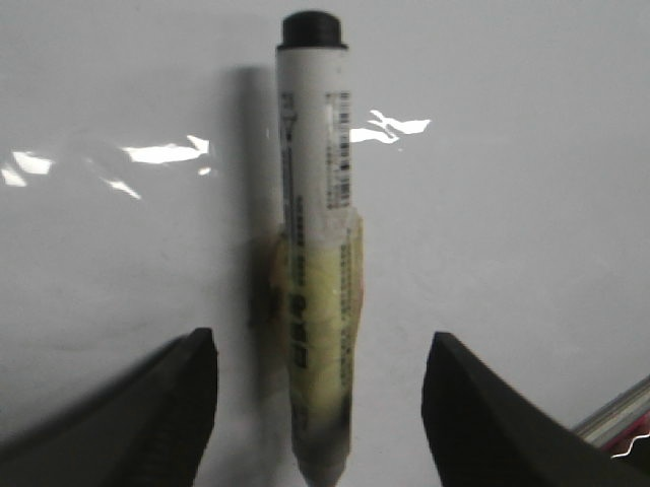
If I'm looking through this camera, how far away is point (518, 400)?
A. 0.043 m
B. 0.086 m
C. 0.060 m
B. 0.086 m

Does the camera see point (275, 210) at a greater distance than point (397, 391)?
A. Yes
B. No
B. No

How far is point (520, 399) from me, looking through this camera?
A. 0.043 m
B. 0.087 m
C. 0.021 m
B. 0.087 m

